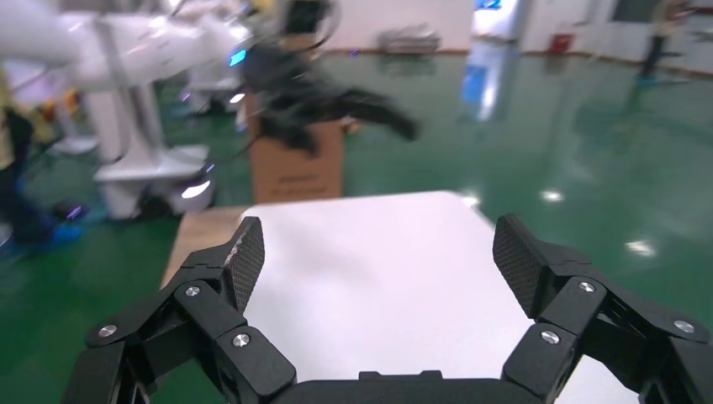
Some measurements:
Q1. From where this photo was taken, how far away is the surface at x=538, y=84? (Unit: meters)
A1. 4.662m

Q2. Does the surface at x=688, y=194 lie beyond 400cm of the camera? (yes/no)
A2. no

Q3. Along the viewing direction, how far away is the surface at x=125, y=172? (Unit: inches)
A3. 80.2in

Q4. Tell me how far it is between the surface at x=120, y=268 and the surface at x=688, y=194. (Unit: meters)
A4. 3.367m

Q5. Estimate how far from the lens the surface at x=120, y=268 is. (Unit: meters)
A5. 1.789m

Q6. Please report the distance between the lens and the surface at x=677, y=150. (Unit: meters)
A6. 2.920m

